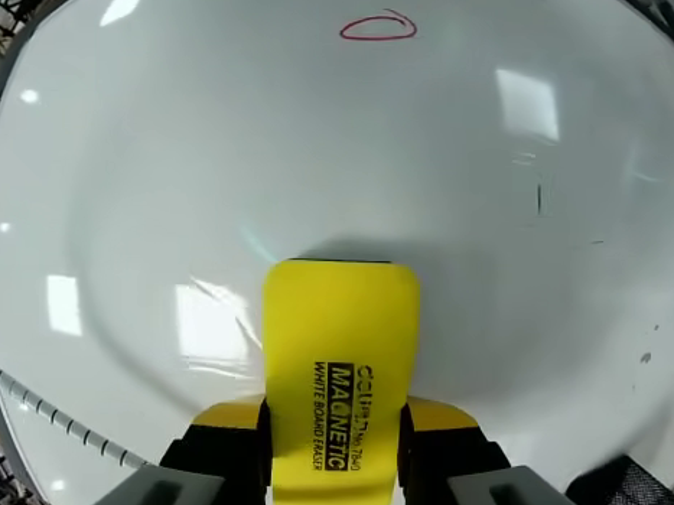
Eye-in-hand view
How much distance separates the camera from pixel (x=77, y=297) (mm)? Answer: 125 mm
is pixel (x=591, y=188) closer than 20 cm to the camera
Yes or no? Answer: Yes
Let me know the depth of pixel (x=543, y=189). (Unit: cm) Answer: 11.6 cm
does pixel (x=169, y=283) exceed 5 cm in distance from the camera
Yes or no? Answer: Yes
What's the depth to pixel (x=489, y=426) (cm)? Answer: 11.6 cm
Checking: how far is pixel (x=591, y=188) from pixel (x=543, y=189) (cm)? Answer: 3.6 cm
